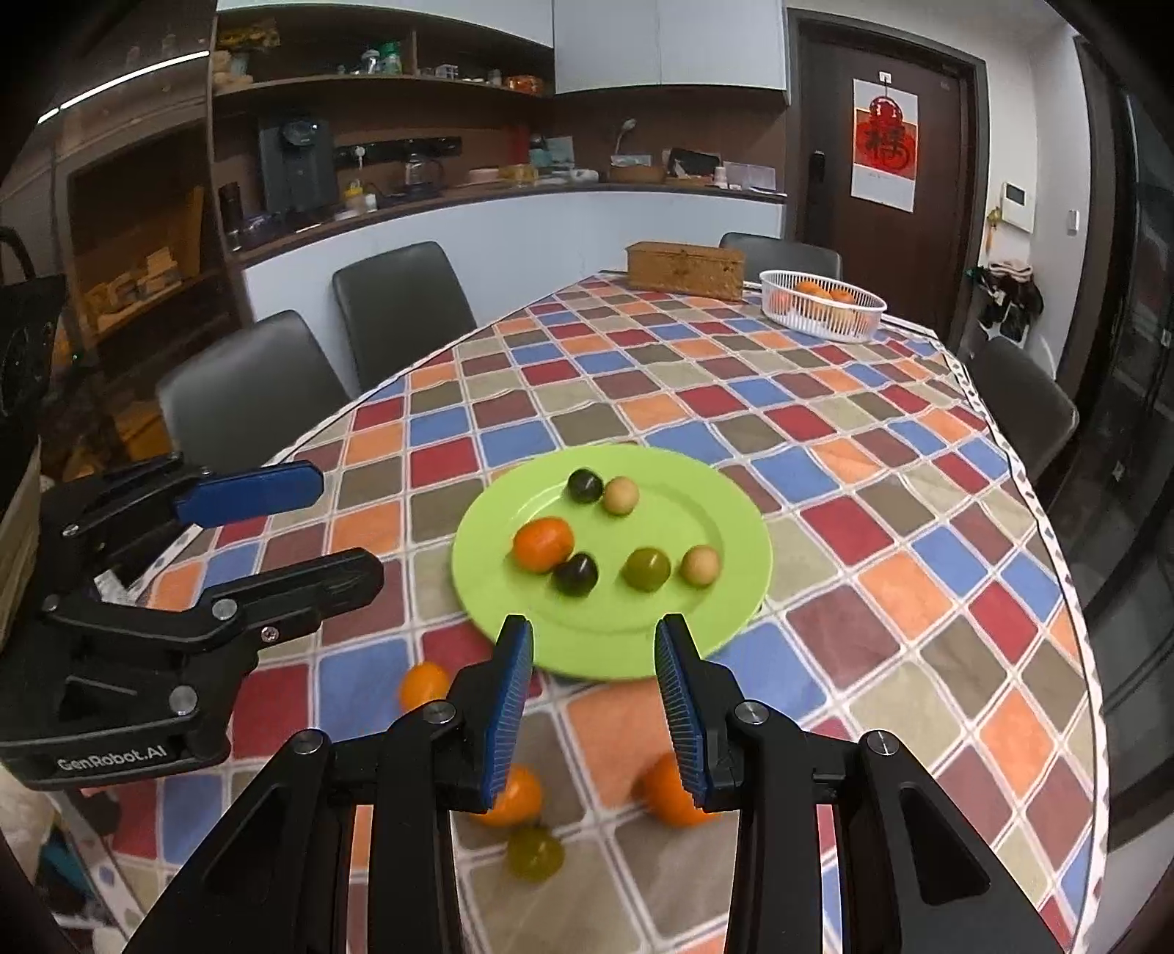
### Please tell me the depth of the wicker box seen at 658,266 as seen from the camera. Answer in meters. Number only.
0.867

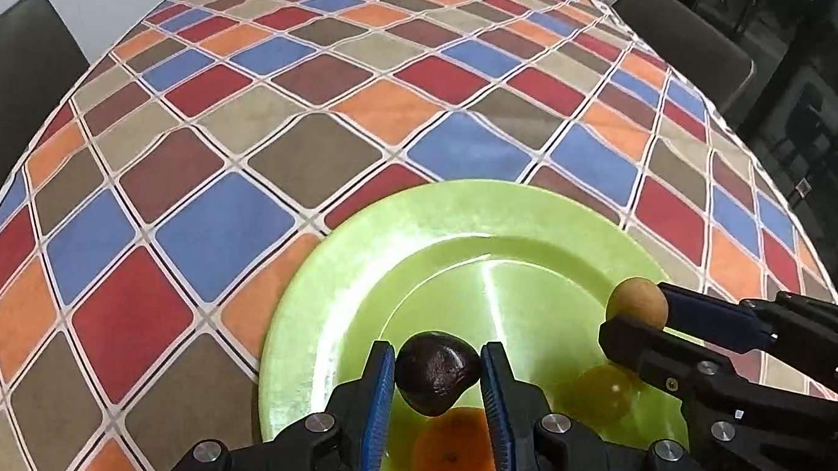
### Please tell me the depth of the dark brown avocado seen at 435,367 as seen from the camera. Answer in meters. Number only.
0.112

